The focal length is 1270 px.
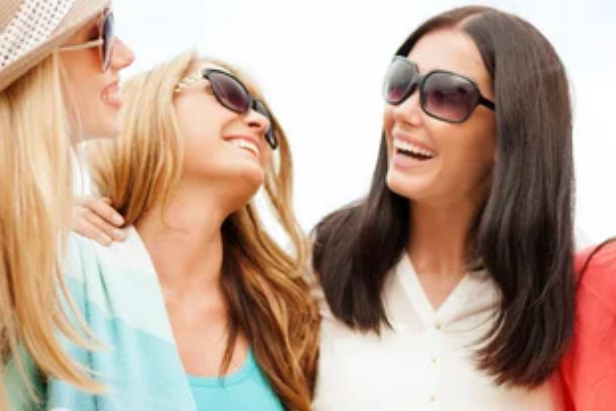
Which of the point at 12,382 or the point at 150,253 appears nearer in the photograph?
the point at 12,382

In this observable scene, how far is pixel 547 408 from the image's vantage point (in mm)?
4488

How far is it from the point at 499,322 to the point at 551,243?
0.38m

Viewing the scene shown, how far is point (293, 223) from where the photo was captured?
4843 mm

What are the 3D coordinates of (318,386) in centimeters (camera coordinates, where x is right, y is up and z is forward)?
(4, -63, 444)

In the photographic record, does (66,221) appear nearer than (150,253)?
Yes

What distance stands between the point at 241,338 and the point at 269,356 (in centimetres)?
13

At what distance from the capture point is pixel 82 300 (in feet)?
13.5

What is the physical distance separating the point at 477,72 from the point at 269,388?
1388 mm

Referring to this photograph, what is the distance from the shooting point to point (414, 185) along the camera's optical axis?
4612 mm

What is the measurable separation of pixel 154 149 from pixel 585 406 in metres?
1.73

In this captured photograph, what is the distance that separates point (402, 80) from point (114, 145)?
110 centimetres

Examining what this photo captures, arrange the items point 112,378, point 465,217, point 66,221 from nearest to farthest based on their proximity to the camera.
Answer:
1. point 66,221
2. point 112,378
3. point 465,217

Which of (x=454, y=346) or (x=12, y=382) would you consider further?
(x=454, y=346)

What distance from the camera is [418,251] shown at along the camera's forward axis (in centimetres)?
480

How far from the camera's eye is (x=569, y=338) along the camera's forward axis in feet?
14.6

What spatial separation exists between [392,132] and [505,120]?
17.2 inches

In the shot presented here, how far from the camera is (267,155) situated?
4.75 m

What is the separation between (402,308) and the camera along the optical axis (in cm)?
455

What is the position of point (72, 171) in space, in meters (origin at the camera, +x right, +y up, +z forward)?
(-0.62, 0.09, 3.36)

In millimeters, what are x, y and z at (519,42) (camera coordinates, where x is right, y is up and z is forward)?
(779, 600, 4700)

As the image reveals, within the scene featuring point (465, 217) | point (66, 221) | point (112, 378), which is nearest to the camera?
point (66, 221)

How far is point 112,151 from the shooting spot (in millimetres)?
4429
